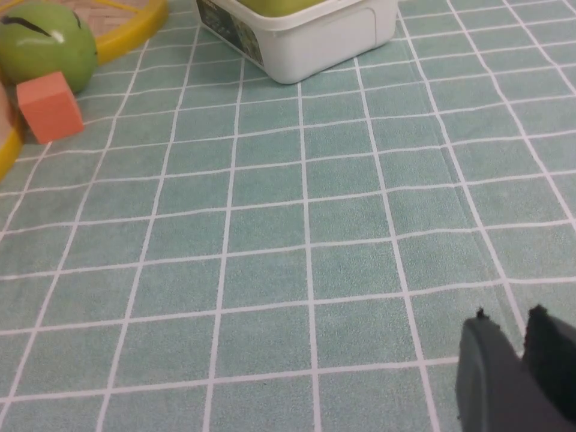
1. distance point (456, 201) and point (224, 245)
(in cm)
Approximately 14.0 centimeters.
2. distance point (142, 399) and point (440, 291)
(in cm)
Approximately 15.4 centimeters.
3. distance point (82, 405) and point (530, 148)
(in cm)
Approximately 29.7 centimeters.
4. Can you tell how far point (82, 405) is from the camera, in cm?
Approximately 25.8 centimeters.
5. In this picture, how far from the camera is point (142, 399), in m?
Approximately 0.255 meters.
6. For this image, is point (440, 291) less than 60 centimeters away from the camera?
Yes.
